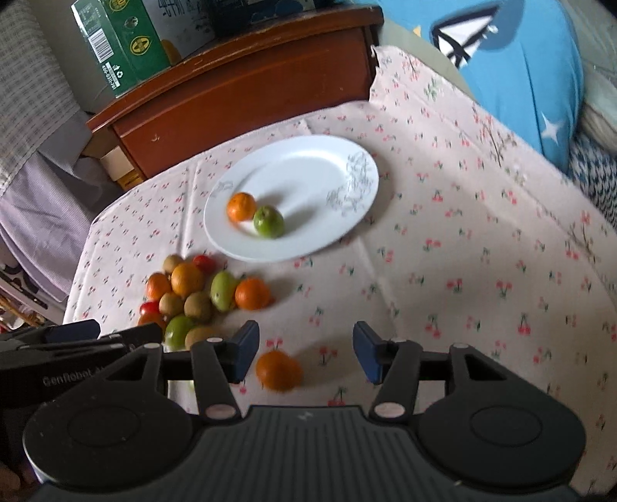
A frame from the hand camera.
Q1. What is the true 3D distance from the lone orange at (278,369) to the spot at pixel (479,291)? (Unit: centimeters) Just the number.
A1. 16.4

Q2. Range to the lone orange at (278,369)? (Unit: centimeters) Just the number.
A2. 17.8

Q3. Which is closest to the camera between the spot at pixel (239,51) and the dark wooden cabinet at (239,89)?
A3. spot at pixel (239,51)

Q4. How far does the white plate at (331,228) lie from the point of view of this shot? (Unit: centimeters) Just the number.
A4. 26.7

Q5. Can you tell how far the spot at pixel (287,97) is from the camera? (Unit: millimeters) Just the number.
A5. 399

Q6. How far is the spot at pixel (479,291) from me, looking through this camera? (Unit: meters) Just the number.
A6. 0.197

